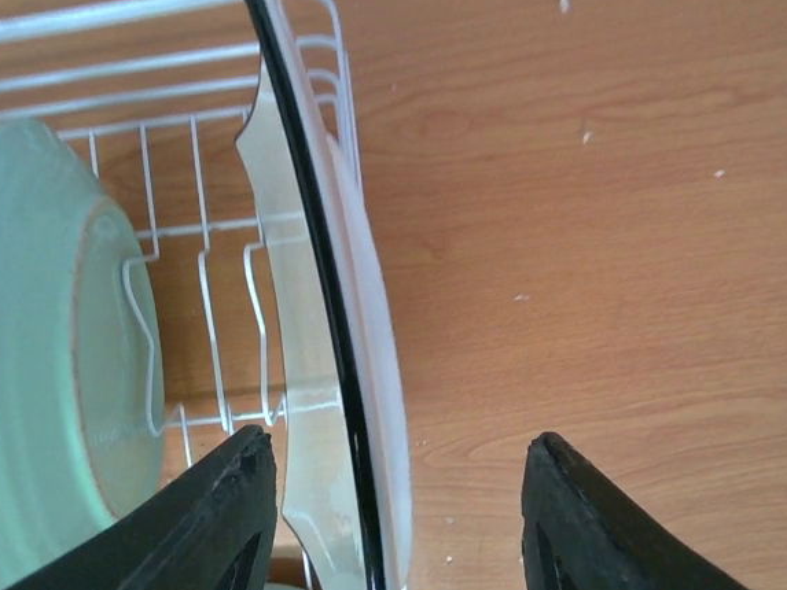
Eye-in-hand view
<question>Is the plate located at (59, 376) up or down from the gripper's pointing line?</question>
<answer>down</answer>
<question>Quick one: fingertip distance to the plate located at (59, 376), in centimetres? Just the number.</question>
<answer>12.1</answer>
